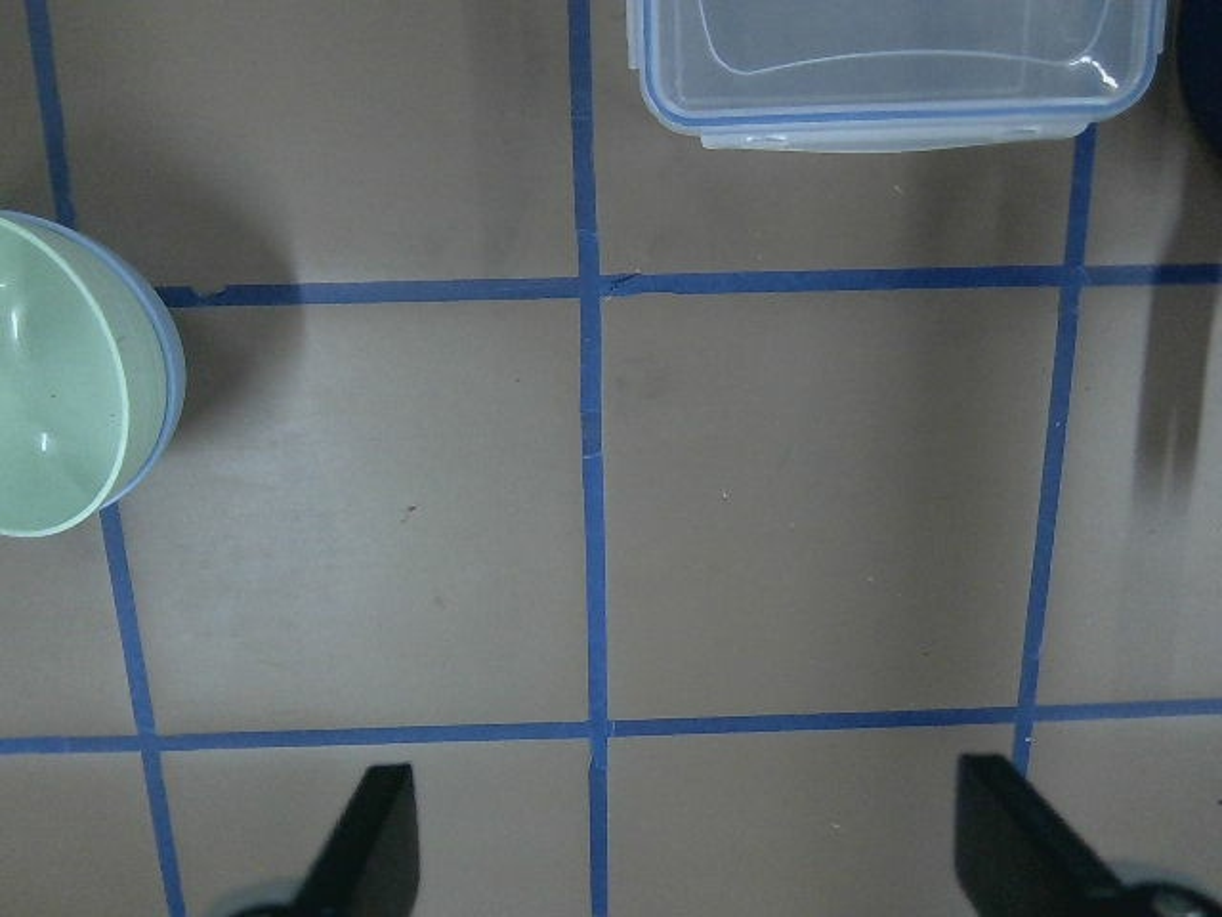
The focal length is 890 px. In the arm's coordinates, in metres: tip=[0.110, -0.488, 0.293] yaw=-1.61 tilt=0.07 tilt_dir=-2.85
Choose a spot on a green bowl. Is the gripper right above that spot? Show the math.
Green bowl: pixel (83, 362)
Spot straight below the gripper: (625, 468)
Offset right in the image ~ -0.258 m
Offset up in the image ~ 0.063 m
Image right, in the arm's axes = (cos(yaw), sin(yaw)) = (cos(-1.61), sin(-1.61)) = (-0.039, -0.999)
Image up, in the arm's axes = (-sin(yaw), cos(yaw)) = (0.999, -0.039)
Move = offset right * image right + offset up * image up = -0.258 * (-0.039, -0.999) + 0.063 * (0.999, -0.039) = (0.073, 0.255) m
New position = tip + move = (0.110, -0.488) + (0.073, 0.255) = (0.183, -0.233) m
Length of the move = sqrt(0.073**2 + 0.255**2) = 0.265 m
Lined up (within 0.02 m)? 0.265 >= 0.02, so no
